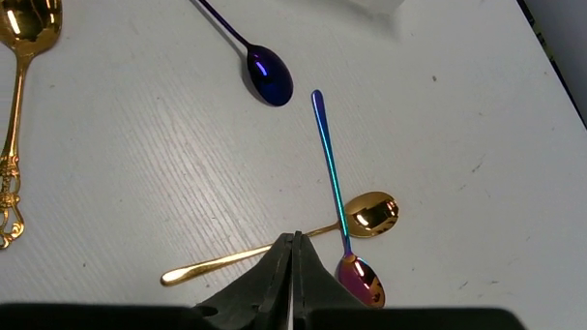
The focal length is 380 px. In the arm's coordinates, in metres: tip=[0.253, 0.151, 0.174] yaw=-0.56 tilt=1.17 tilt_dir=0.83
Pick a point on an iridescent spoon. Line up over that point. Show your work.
Iridescent spoon: pixel (353, 273)
Spot straight below the gripper: (218, 269)
Offset right in the image ~ 0.110 m
Offset up in the image ~ 0.000 m
Image right, in the arm's axes = (cos(yaw), sin(yaw)) = (cos(-0.56), sin(-0.56)) = (0.847, -0.531)
Image up, in the arm's axes = (-sin(yaw), cos(yaw)) = (0.531, 0.847)
Move = offset right * image right + offset up * image up = 0.110 * (0.847, -0.531) + 0.000 * (0.531, 0.847) = (0.093, -0.058) m
New position = tip + move = (0.253, 0.151) + (0.093, -0.058) = (0.346, 0.093) m
Length of the move = sqrt(0.093**2 + (-0.058)**2) = 0.110 m
Lined up to begin with (within 0.02 m)? 0.110 >= 0.02, so no
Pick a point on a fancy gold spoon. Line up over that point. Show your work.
Fancy gold spoon: pixel (31, 7)
Spot straight below the gripper: (218, 269)
Offset right in the image ~ -0.145 m
Offset up in the image ~ 0.170 m
Image right, in the arm's axes = (cos(yaw), sin(yaw)) = (cos(-0.56), sin(-0.56)) = (0.847, -0.531)
Image up, in the arm's axes = (-sin(yaw), cos(yaw)) = (0.531, 0.847)
Move = offset right * image right + offset up * image up = -0.145 * (0.847, -0.531) + 0.170 * (0.531, 0.847) = (-0.033, 0.221) m
New position = tip + move = (0.253, 0.151) + (-0.033, 0.221) = (0.220, 0.372) m
Length of the move = sqrt((-0.033)**2 + 0.221**2) = 0.223 m
Lined up to begin with (within 0.02 m)? 0.223 >= 0.02, so no
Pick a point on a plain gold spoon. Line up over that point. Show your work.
Plain gold spoon: pixel (372, 210)
Spot straight below the gripper: (218, 269)
Offset right in the image ~ 0.128 m
Offset up in the image ~ 0.056 m
Image right, in the arm's axes = (cos(yaw), sin(yaw)) = (cos(-0.56), sin(-0.56)) = (0.847, -0.531)
Image up, in the arm's axes = (-sin(yaw), cos(yaw)) = (0.531, 0.847)
Move = offset right * image right + offset up * image up = 0.128 * (0.847, -0.531) + 0.056 * (0.531, 0.847) = (0.138, -0.021) m
New position = tip + move = (0.253, 0.151) + (0.138, -0.021) = (0.391, 0.130) m
Length of the move = sqrt(0.138**2 + (-0.021)**2) = 0.140 m
Lined up to begin with (within 0.02 m)? 0.140 >= 0.02, so no
